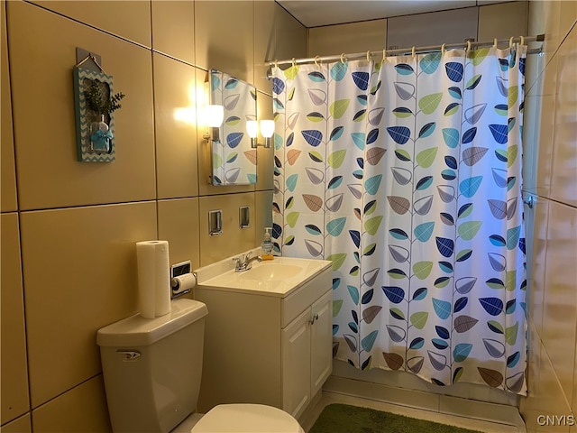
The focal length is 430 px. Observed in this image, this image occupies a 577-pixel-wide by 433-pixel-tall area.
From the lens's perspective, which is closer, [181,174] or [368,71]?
[181,174]

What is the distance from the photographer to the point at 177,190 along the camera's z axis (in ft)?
6.09

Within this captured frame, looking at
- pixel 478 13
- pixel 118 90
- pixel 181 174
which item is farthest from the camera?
pixel 478 13

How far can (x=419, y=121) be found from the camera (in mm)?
2340

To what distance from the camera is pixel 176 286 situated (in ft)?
5.92

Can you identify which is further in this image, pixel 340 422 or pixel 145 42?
pixel 340 422

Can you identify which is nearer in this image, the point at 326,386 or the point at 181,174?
the point at 181,174

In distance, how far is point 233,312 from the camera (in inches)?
77.0

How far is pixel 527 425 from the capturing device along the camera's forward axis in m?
2.18

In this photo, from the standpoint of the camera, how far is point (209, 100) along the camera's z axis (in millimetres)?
2023

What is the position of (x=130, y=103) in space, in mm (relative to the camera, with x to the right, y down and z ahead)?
(-578, -413, 1581)

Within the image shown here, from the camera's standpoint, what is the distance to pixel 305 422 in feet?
7.82

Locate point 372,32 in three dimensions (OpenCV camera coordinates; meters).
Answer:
(0.58, -1.26, 2.96)

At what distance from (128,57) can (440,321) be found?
2015 millimetres

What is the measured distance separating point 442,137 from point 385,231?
0.59 meters

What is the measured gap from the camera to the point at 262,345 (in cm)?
192

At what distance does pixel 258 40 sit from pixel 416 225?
1.39 meters

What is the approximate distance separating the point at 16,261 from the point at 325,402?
1.99m

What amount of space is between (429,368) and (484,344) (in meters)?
0.33

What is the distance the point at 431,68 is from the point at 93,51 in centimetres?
167

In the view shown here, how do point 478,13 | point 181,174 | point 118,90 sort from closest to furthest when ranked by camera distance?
point 118,90 → point 181,174 → point 478,13

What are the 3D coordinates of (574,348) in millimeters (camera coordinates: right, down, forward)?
(787, 363, 1189)

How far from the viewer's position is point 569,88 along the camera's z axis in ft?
4.46
